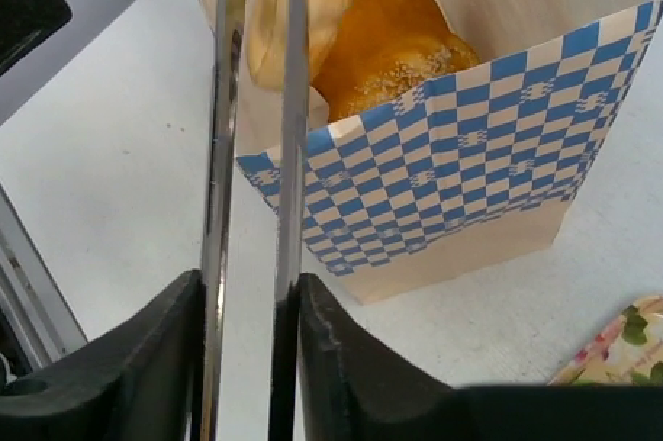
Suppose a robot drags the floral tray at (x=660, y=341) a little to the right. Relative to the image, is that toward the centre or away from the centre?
Away from the centre.
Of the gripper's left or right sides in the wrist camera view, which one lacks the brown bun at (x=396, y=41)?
Left.
